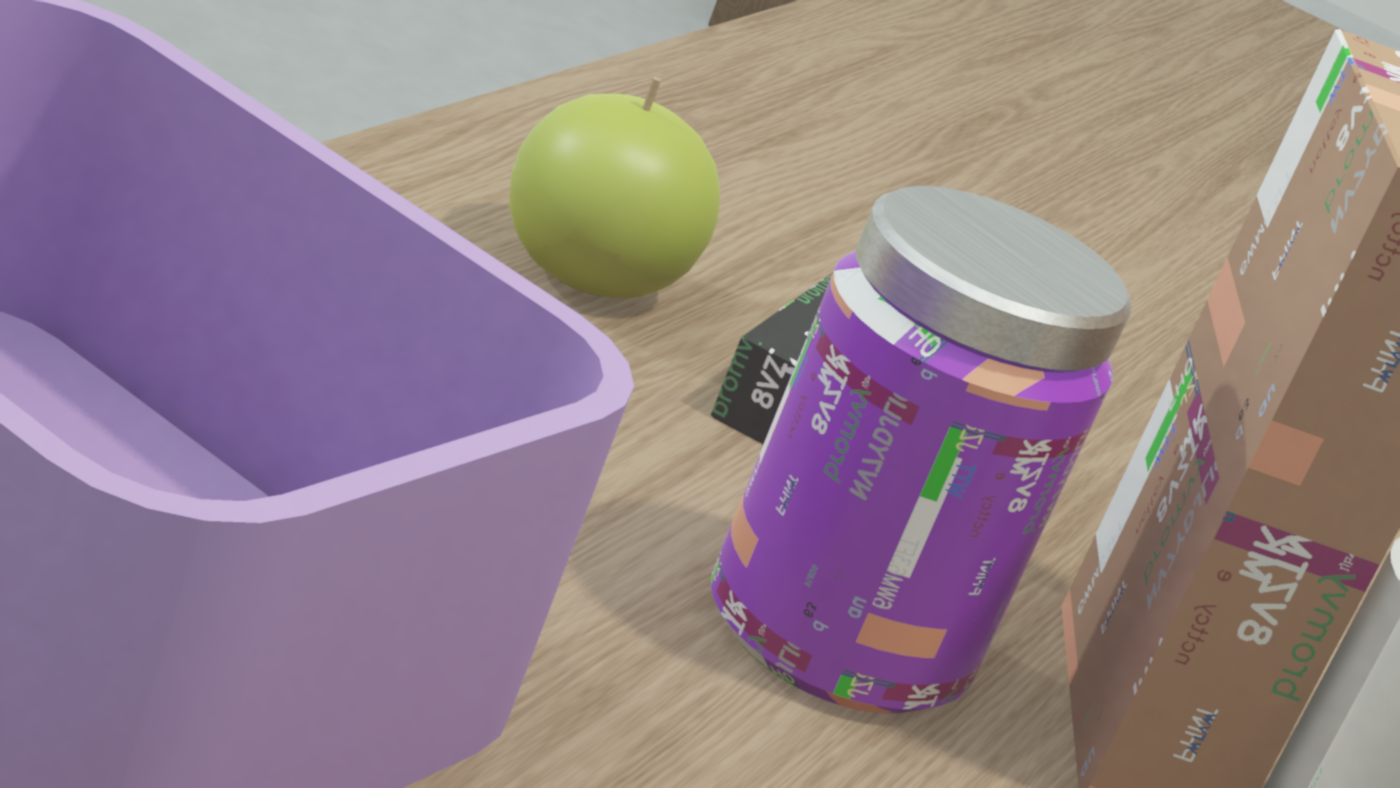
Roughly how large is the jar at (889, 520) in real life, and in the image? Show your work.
Real size ≈ 12.7 cm
Endpoints: (815, 695), (1022, 211)
Size in the image = √((1022 − 815)² + (695 − 211)²) = 526 px
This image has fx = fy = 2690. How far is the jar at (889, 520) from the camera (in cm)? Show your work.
Depth = focal length × real size ÷ size in the image = 2690 × 12.7 ÷ 526 = 64.9 cm
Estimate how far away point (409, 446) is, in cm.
61.3
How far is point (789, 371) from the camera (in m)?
0.75
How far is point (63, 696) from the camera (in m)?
0.48
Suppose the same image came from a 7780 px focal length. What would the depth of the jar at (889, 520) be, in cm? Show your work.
Depth = focal length × real size ÷ size in the image = 7780 × 12.7 ÷ 526 = 187.8 cm
